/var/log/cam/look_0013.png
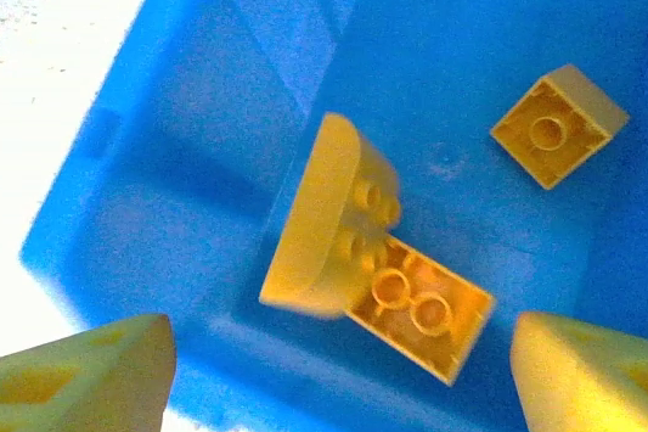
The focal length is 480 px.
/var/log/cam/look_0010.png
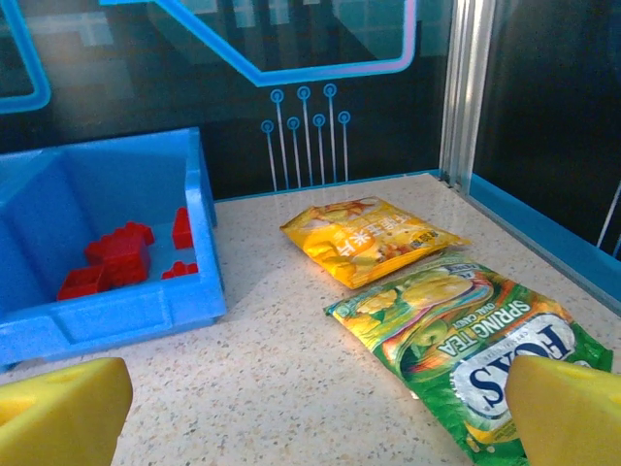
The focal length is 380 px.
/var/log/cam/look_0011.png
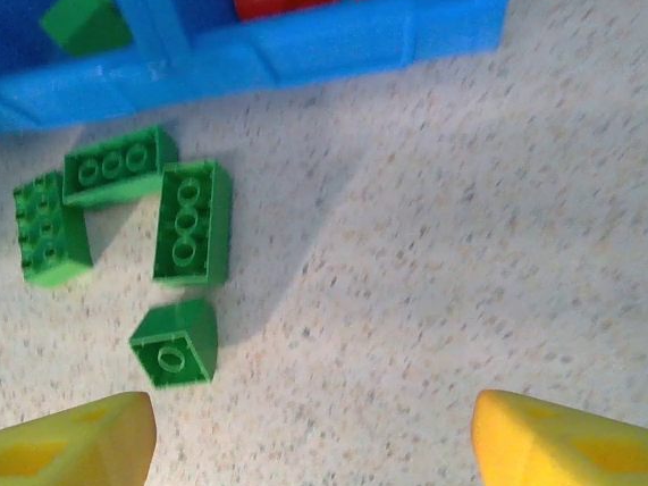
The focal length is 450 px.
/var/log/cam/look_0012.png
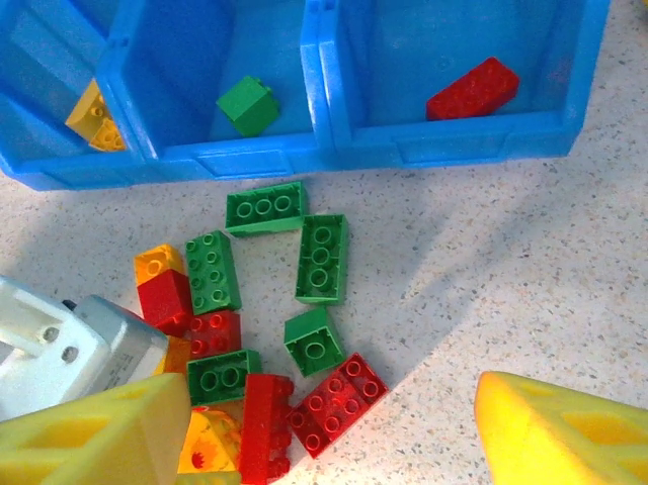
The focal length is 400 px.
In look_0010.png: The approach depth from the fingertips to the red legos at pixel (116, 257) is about 23.4 centimetres.
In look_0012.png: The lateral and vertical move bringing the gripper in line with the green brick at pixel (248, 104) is 6.8 centimetres to the left and 3.2 centimetres up.
